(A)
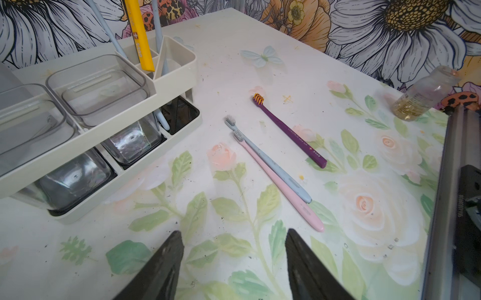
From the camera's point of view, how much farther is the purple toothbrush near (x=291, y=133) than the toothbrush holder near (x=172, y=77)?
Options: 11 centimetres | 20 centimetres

11 centimetres

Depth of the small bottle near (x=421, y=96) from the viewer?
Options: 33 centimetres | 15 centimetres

33 centimetres

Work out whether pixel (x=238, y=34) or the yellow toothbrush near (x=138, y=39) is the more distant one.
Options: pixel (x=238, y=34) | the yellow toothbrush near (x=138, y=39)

pixel (x=238, y=34)

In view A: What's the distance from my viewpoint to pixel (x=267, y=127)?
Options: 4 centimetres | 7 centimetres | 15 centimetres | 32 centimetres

32 centimetres

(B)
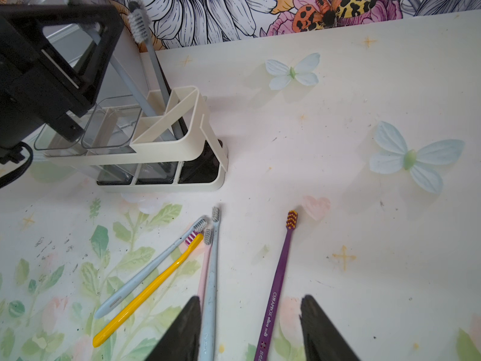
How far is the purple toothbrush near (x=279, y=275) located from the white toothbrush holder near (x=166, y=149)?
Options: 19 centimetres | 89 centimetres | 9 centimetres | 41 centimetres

19 centimetres

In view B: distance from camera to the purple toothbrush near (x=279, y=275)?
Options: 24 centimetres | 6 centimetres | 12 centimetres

24 centimetres

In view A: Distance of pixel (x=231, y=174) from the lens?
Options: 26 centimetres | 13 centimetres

26 centimetres

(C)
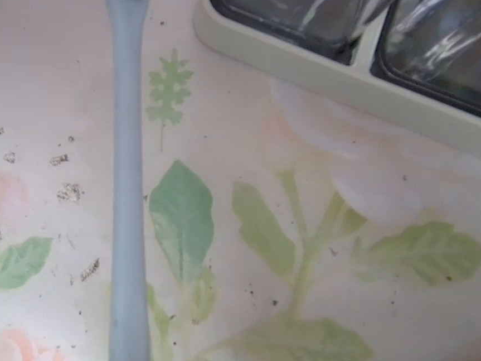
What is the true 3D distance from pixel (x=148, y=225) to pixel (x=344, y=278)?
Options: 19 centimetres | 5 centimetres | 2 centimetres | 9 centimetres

9 centimetres

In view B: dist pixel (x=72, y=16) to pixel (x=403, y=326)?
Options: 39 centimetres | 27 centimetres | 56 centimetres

39 centimetres

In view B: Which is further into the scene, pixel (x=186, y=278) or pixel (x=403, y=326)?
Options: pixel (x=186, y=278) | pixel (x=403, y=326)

pixel (x=186, y=278)

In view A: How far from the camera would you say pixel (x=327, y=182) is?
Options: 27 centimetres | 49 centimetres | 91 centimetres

27 centimetres

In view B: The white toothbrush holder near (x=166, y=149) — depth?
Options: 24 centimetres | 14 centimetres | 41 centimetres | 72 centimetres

24 centimetres

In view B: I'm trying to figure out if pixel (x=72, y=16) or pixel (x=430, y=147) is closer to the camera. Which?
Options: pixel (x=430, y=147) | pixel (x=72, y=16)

pixel (x=72, y=16)

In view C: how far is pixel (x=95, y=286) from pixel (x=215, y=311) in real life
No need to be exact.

6 centimetres

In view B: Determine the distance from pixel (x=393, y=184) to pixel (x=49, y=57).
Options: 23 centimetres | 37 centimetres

37 centimetres

